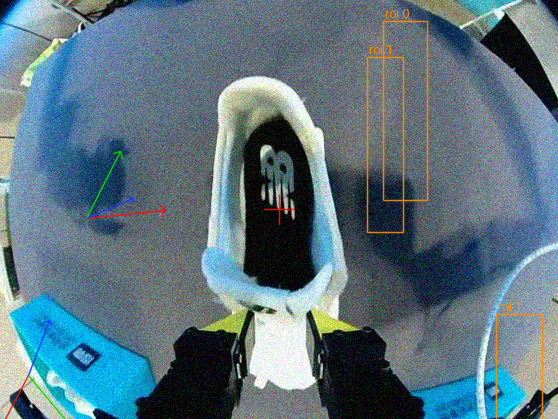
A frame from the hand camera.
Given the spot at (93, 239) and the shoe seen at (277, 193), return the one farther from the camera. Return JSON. {"result": "spot at (93, 239)"}
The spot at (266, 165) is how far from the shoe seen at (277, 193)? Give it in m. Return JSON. {"result_m": 0.025}
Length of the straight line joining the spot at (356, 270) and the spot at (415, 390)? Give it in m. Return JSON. {"result_m": 0.289}
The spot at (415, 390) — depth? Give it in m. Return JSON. {"result_m": 0.229}
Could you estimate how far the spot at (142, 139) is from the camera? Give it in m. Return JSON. {"result_m": 0.228}
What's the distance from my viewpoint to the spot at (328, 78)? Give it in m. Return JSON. {"result_m": 0.210}
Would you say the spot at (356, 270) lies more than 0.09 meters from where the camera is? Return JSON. {"result": true}
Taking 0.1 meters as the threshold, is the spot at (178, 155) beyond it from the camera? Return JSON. {"result": true}
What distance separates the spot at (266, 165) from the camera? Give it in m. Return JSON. {"result_m": 0.178}
